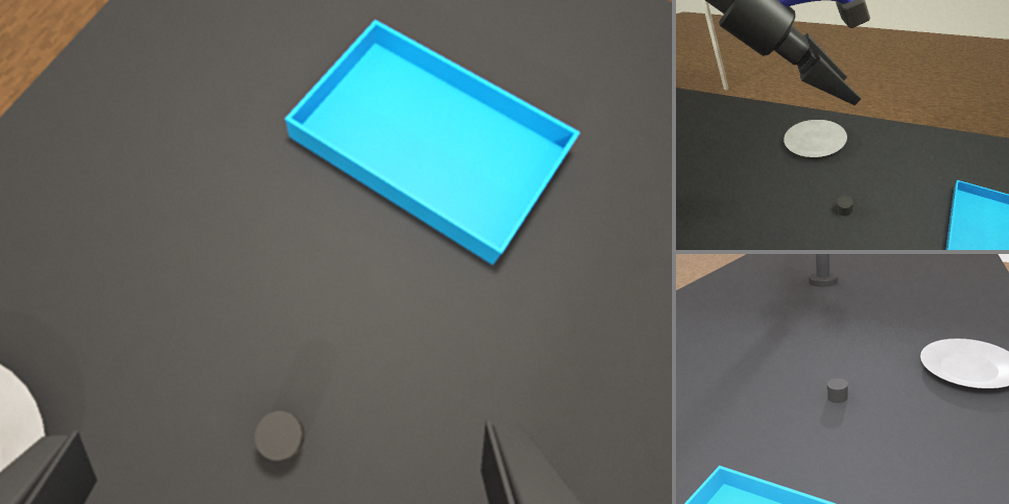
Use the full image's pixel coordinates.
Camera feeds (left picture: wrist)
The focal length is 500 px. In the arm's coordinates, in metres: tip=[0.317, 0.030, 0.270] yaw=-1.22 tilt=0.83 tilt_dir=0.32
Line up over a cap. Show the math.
Cap: at (279, 435)
Going straight down, the gripper lands at: (342, 444)
Error right in the image ~ -0.045 m
Error up in the image ~ 0.008 m
Image right, in the arm's axes = (cos(yaw), sin(yaw)) = (cos(-1.22), sin(-1.22)) = (0.344, -0.939)
Image up, in the arm's axes = (-sin(yaw), cos(yaw)) = (0.939, 0.344)
Move = error right * image right + error up * image up = -0.045 * (0.344, -0.939) + 0.008 * (0.939, 0.344) = (-0.008, 0.045) m
Target = tip + move = (0.317, 0.030) + (-0.008, 0.045) = (0.309, 0.075) m
Distance to move = sqrt((-0.008)**2 + 0.045**2) = 0.046 m
Lined up to begin with (within 0.02 m)? 0.046 >= 0.02, so no
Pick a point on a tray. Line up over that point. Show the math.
Tray: at (433, 138)
Going straight down, the gripper lands at: (342, 444)
Error right in the image ~ 0.090 m
Error up in the image ~ 0.274 m
Image right, in the arm's axes = (cos(yaw), sin(yaw)) = (cos(-1.22), sin(-1.22)) = (0.344, -0.939)
Image up, in the arm's axes = (-sin(yaw), cos(yaw)) = (0.939, 0.344)
Move = error right * image right + error up * image up = 0.090 * (0.344, -0.939) + 0.274 * (0.939, 0.344) = (0.288, 0.010) m
Target = tip + move = (0.317, 0.030) + (0.288, 0.010) = (0.605, 0.040) m
Distance to move = sqrt(0.288**2 + 0.010**2) = 0.288 m
Lined up to begin with (within 0.02 m)? 0.288 >= 0.02, so no
